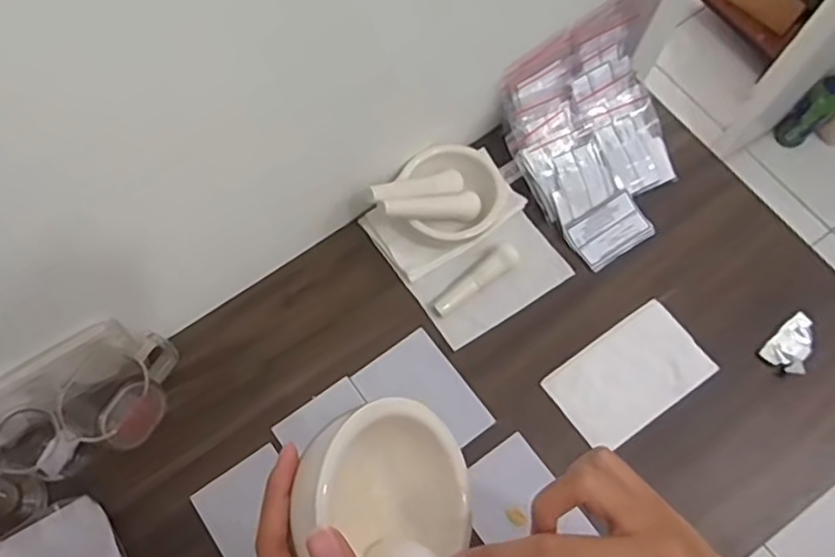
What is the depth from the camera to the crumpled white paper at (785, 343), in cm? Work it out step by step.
Opposite edges: (811, 320), (769, 365)
True size across the view ≈ 5.7 cm
Size in pixels = √((811 − 769)² + (365 − 320)²) = 62 px
Focal length ≈ 660 px
Depth = focal length × true size ÷ size in pixels = 660 × 5.7 ÷ 62 = 60.7 cm
